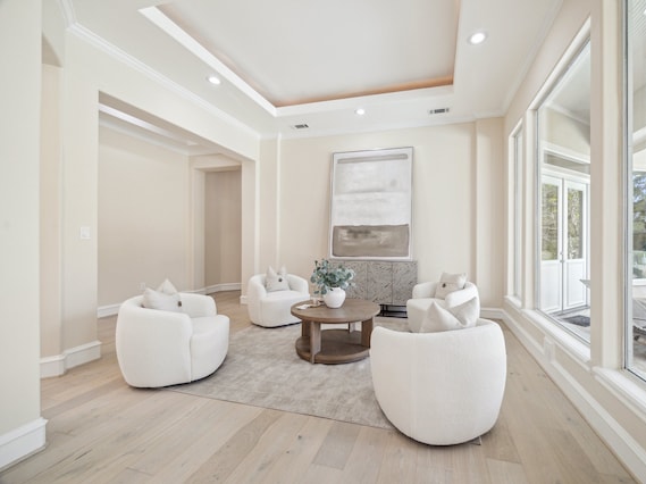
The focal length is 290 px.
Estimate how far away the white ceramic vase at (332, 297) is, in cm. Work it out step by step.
Endpoints: (322, 296), (345, 296)
Real size ≈ 25.1 cm
Size in pixels = 345 - 322 = 23 px
Distance from the camera = focal length · real size / size in pixels = 290 · 25.1 / 23 = 316.5 cm
